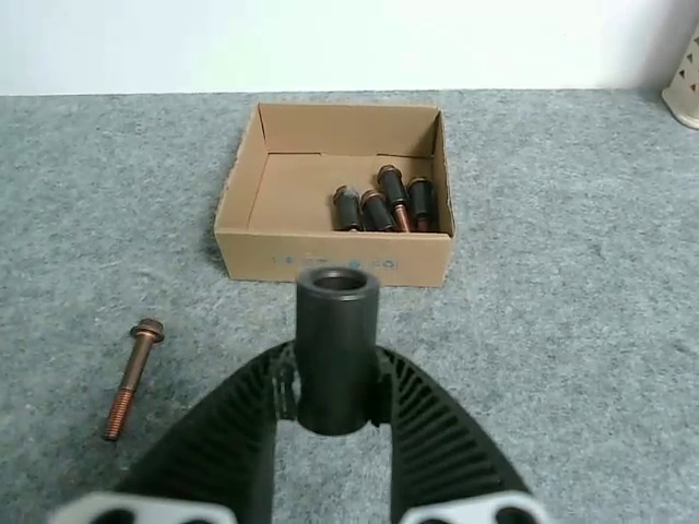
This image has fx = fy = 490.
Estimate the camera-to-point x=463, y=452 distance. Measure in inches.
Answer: 3.5 inches
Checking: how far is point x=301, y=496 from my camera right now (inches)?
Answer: 10.0 inches
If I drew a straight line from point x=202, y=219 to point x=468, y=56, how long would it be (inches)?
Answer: 12.0 inches
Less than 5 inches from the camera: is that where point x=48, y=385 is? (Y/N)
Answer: N
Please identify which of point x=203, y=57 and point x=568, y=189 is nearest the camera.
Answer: Point x=568, y=189
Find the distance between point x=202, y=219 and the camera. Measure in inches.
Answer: 15.4 inches
